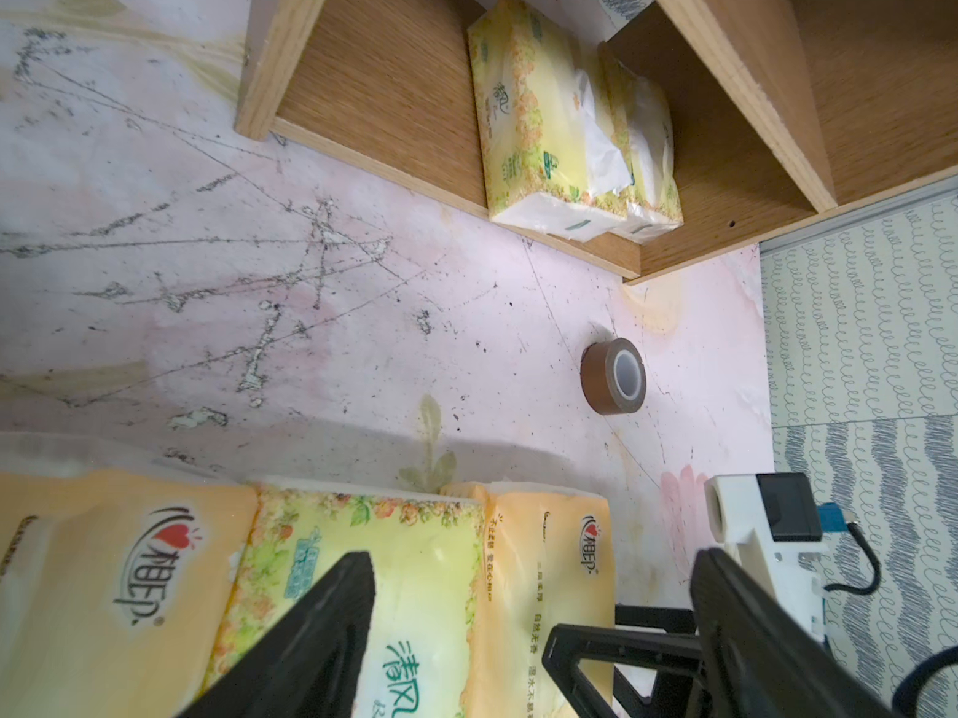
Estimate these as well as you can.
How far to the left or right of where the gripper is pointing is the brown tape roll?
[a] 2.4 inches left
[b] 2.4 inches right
b
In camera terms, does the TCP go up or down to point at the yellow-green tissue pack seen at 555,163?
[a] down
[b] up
b
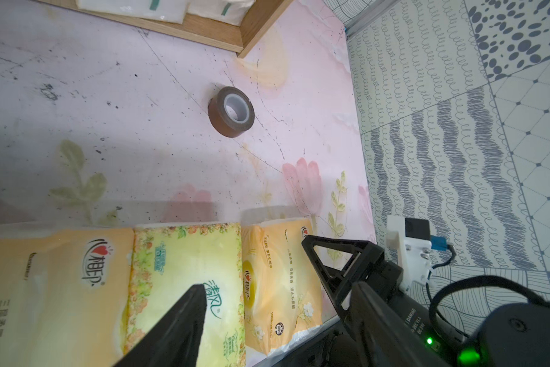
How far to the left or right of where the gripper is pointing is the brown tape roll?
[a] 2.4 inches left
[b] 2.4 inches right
a
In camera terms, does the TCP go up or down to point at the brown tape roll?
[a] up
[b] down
a
